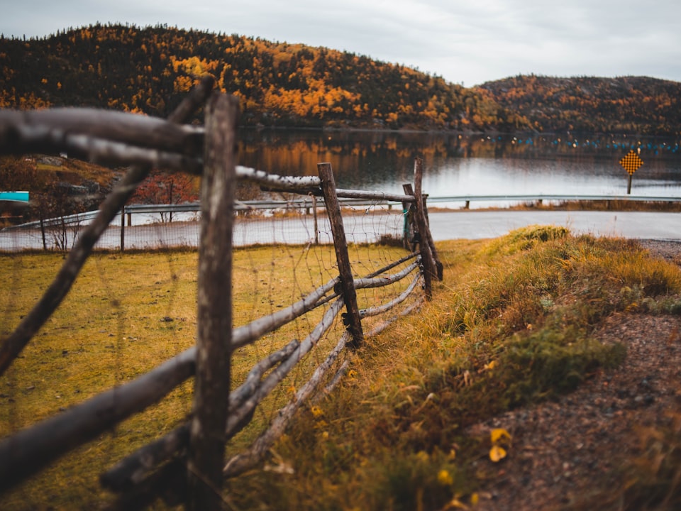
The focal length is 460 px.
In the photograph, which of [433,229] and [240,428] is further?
[433,229]

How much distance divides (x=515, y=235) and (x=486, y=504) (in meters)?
8.12

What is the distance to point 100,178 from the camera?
115 feet

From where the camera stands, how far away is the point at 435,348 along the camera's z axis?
4.37 m

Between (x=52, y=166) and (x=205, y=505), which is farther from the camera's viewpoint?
(x=52, y=166)

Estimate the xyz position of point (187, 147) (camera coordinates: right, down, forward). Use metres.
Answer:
(-0.70, -0.49, 2.09)

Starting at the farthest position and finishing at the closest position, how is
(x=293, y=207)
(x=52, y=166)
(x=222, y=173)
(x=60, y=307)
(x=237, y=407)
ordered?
(x=52, y=166), (x=60, y=307), (x=293, y=207), (x=237, y=407), (x=222, y=173)

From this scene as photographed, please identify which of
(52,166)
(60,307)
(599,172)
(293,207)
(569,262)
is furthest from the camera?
(599,172)

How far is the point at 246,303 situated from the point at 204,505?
557 cm

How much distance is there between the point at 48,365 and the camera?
5316 mm

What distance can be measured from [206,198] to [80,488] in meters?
2.54

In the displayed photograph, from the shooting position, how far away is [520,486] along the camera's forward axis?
2.41 meters

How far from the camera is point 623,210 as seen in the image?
21.4 m

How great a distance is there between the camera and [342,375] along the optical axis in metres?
4.57

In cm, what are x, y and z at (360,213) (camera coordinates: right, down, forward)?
(87, -178, 1964)

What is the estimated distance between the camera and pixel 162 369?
2.21 metres

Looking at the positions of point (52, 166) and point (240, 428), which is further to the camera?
point (52, 166)

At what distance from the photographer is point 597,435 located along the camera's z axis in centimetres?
262

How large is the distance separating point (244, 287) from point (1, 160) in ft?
95.5

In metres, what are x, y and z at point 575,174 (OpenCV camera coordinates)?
(30.19, -10.34, 58.24)

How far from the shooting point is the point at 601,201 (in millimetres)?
22979

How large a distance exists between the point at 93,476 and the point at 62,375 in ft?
6.95

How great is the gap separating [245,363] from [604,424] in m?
3.89
